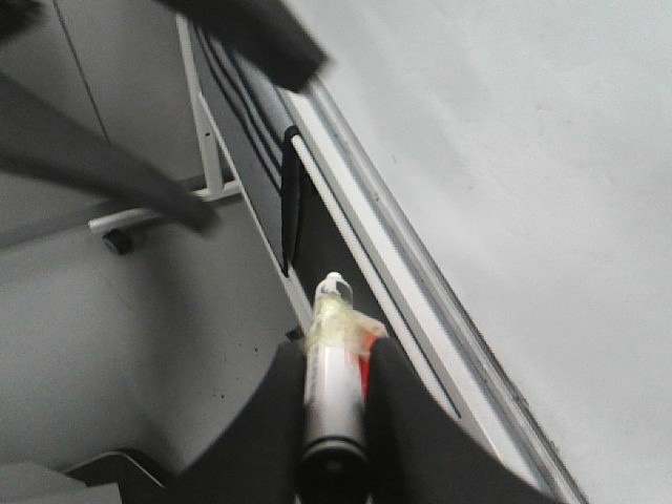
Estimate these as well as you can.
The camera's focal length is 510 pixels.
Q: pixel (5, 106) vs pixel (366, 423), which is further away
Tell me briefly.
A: Probably pixel (5, 106).
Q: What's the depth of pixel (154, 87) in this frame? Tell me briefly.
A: The camera is 960 mm from pixel (154, 87).
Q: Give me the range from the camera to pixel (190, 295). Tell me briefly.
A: That's 1218 mm.
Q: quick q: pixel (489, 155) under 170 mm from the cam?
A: no
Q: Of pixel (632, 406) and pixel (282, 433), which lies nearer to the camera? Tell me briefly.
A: Pixel (282, 433).
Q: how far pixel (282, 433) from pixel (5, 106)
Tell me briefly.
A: About 95 mm.
